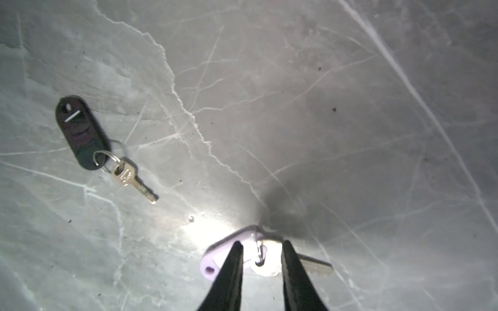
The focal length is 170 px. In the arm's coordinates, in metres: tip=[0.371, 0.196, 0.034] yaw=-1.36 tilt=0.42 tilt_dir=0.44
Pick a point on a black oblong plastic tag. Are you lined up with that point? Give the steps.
Black oblong plastic tag: at (85, 137)
Spot straight below the gripper: (261, 230)
Offset right in the picture ≈ -0.117 m
Offset up in the picture ≈ 0.057 m
Picture right, in the arm's axes = (cos(yaw), sin(yaw)) = (cos(-1.36), sin(-1.36)) = (0.209, -0.978)
Picture up, in the arm's axes = (-sin(yaw), cos(yaw)) = (0.978, 0.209)
Move = offset right * picture right + offset up * picture up = -0.117 * (0.209, -0.978) + 0.057 * (0.978, 0.209) = (0.031, 0.126) m
Goal = tip + move = (0.371, 0.196) + (0.031, 0.126) = (0.402, 0.322) m
Distance to move = sqrt(0.031^2 + 0.126^2) = 0.130 m
Lined up (within 0.02 m)? 0.130 >= 0.02, so no
